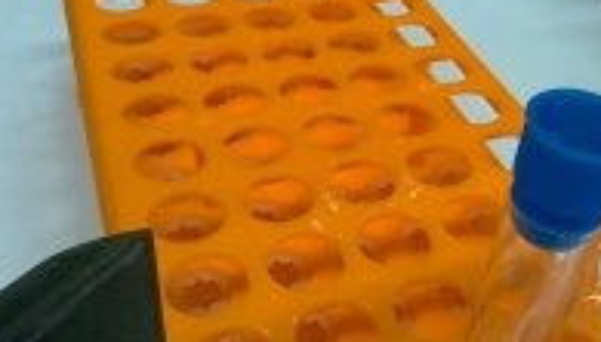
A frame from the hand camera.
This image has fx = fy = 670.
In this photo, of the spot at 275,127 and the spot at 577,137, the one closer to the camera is the spot at 577,137.
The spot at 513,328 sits 4 inches from the camera.
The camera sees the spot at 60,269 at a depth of 3 inches.
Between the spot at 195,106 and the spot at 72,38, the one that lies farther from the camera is the spot at 72,38.
